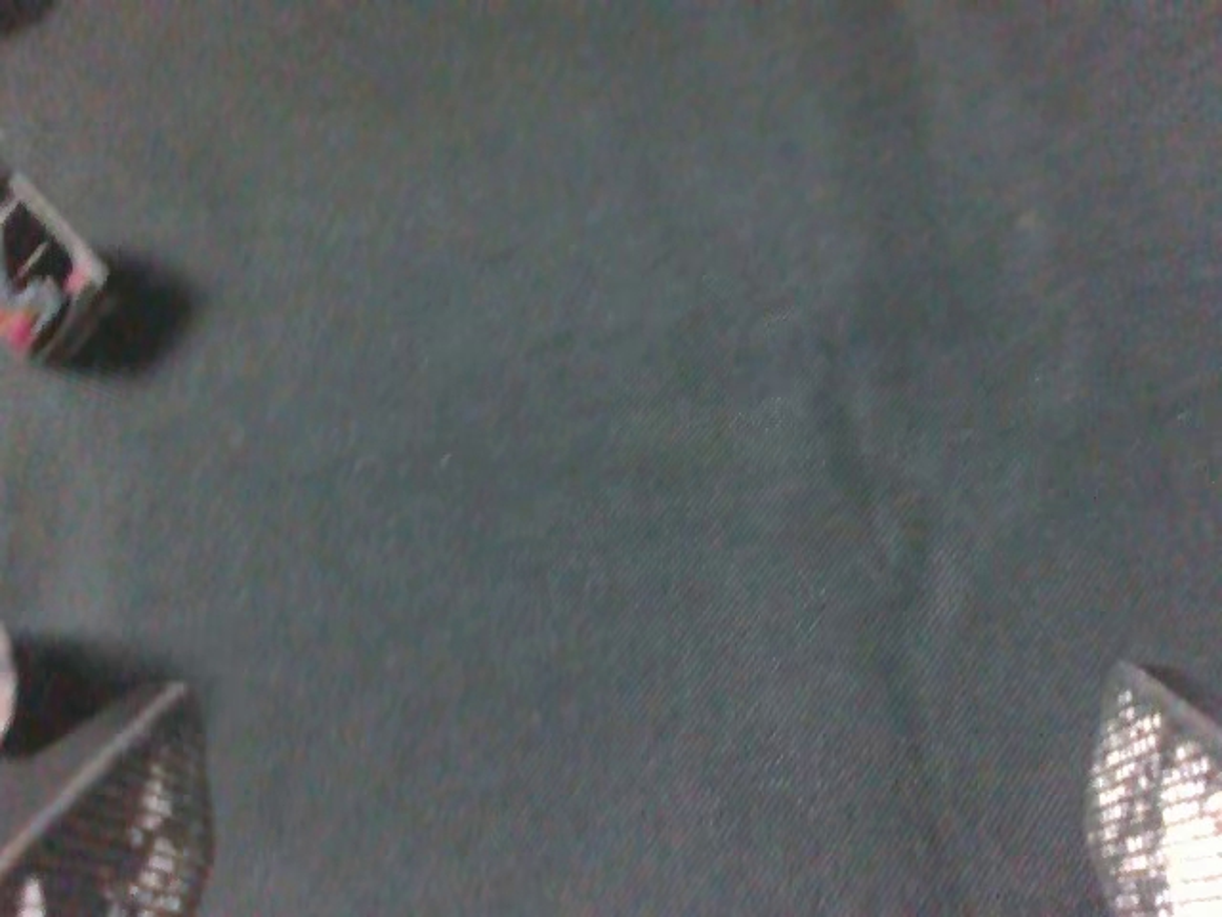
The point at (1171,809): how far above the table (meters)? 0.271 m
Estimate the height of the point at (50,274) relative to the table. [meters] 0.030 m
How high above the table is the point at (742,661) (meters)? 0.000 m
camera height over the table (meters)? 0.375 m
